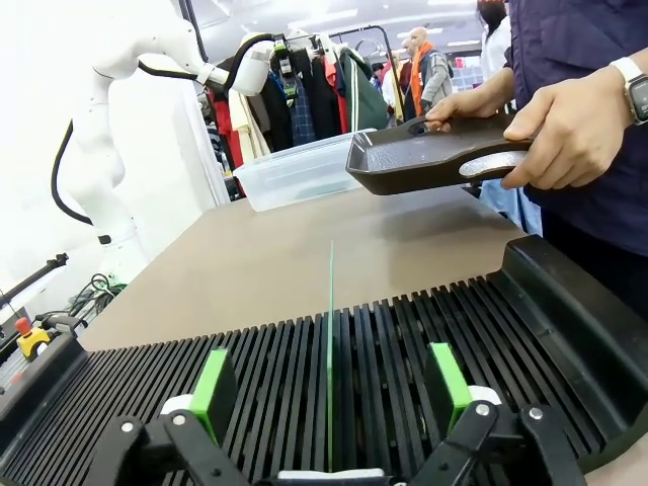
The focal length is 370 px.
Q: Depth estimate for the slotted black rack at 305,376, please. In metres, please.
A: The slotted black rack at 305,376 sits about 0.227 m away.
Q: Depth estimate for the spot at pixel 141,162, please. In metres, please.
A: The spot at pixel 141,162 sits about 1.861 m away.
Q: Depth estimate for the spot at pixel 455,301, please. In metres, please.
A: The spot at pixel 455,301 sits about 0.266 m away.
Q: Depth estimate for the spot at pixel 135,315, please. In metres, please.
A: The spot at pixel 135,315 sits about 0.440 m away.
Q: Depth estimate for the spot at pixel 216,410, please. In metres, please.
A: The spot at pixel 216,410 sits about 0.125 m away.
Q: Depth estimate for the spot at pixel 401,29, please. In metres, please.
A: The spot at pixel 401,29 sits about 6.503 m away.
